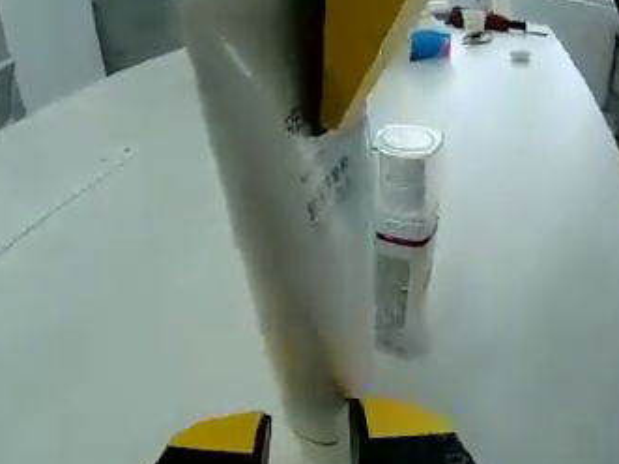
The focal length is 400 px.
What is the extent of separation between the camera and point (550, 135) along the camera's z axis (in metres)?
0.429

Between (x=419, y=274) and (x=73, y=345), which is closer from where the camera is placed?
(x=419, y=274)

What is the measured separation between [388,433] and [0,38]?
2.990 metres

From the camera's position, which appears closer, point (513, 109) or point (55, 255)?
point (55, 255)

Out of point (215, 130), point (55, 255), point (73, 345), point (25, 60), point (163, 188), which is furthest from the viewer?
point (25, 60)

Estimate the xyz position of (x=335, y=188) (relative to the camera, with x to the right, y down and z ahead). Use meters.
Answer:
(0.006, -0.010, 0.091)

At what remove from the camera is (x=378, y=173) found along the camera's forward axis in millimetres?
153

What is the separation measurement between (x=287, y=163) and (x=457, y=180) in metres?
0.322

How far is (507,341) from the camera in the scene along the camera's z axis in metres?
0.210

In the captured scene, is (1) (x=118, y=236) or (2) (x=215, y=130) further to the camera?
(1) (x=118, y=236)

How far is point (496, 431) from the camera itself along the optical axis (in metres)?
0.167

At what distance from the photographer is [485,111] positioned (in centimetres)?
49.6

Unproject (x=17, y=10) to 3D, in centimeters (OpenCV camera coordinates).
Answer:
(-191.9, -145.4, 177.9)

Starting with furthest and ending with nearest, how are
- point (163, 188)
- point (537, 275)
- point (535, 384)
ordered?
1. point (163, 188)
2. point (537, 275)
3. point (535, 384)

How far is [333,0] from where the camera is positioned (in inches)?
2.49

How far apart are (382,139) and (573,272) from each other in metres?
0.202

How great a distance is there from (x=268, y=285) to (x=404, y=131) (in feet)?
0.327

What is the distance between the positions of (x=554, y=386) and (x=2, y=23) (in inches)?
117.44

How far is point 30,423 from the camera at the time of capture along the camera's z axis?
0.582 feet

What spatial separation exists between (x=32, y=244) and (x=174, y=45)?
307.4cm

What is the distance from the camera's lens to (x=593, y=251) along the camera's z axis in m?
0.260

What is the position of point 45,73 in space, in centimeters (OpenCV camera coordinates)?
(-181.9, -108.4, 214.2)

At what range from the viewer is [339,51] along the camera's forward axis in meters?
0.068
